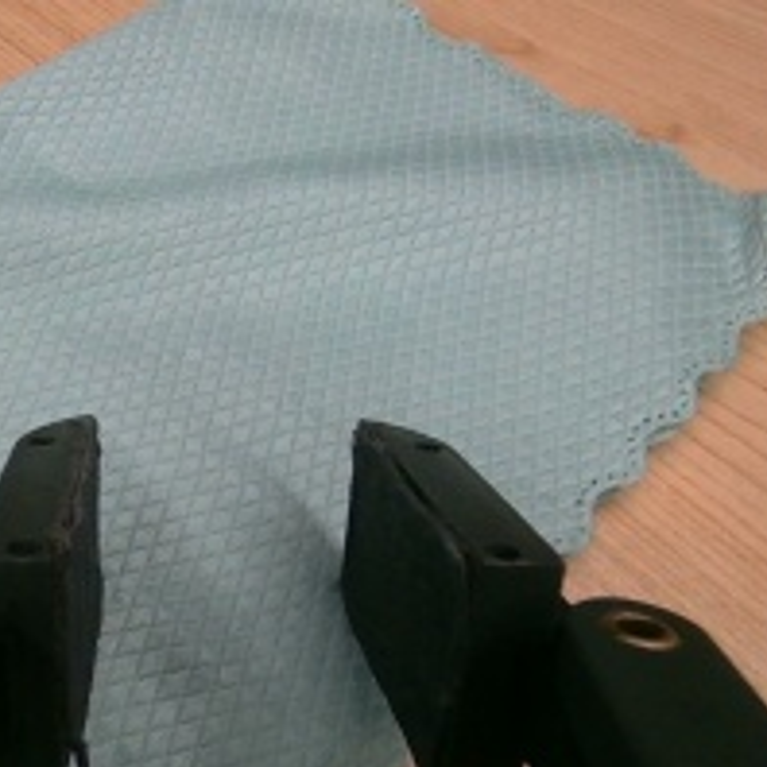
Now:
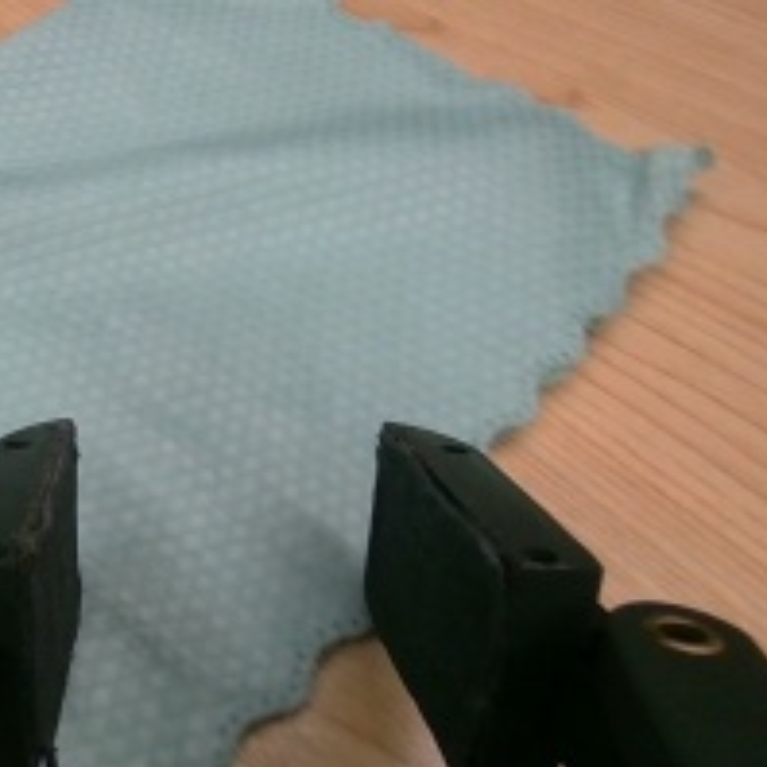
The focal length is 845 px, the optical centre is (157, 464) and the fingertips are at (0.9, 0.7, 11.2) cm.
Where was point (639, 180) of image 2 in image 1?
[750, 226]
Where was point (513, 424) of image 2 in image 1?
[616, 485]
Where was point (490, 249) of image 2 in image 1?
[592, 294]
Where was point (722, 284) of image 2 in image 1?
out of view
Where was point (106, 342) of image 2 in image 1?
[184, 375]
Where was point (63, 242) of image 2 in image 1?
[140, 264]
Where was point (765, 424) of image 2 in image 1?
out of view
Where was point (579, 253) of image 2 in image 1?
[687, 303]
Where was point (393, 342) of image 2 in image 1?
[488, 390]
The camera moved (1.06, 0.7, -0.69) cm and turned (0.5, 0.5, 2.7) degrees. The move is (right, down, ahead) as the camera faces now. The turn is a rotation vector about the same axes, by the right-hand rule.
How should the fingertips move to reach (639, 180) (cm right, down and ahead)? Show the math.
In image 1: (750, 226)
Lens distortion: small
Corrected for the turn = (750, 226) rotated by (-0.5, -0.5, -2.7) degrees = (726, 208)
Parallax in x = 726 - 639 = 87 px
Pixels from centre = 726 - 157 = 569 px
Depth = (focal length × move right - pixels from centre × move ahead) / parallax = (845 × 1.06 - 569 × (-0.69)) / 87 = (895.7 - (-392.61)) / 87 = 1288.31 / 87 = 14.8 cm
Right of the camera = (x - centre x) × depth / focal length = (639 - 157) × 14.8 / 845 = 8.4 cm
Down from the camera = (y - centre y) × depth / focal length = (180 - 464) × 14.8 / 845 = -5.0 cm
Offset = (right, down, depth) - fingertips = (8.4, -5.0, 14.8) - (0.9, 0.7, 11.2) = (7.5, -5.7, 3.6) cm
If I closed now, would that point be between the fingertips? no
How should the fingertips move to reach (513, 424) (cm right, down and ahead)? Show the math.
In image 1: (616, 485)
Lens distortion: small
Corrected for the turn = (616, 485) rotated by (-0.5, -0.5, -2.7) degrees = (607, 471)
Parallax in x = 607 - 513 = 94 px
Pixels from centre = 607 - 157 = 450 px
Depth = (focal length × move right - pixels from centre × move ahead) / parallax = (845 × 1.06 - 450 × (-0.69)) / 94 = (895.7 - (-310.5)) / 94 = 1206.2 / 94 = 12.8 cm
Right of the camera = (x - centre x) × depth / focal length = (513 - 157) × 12.8 / 845 = 5.4 cm
Down from the camera = (y - centre y) × depth / focal length = (424 - 464) × 12.8 / 845 = -0.6 cm
Offset = (right, down, depth) - fingertips = (5.4, -0.6, 12.8) - (0.9, 0.7, 11.2) = (4.5, -1.3, 1.6) cm
If I closed now, would that point be between the fingertips? no
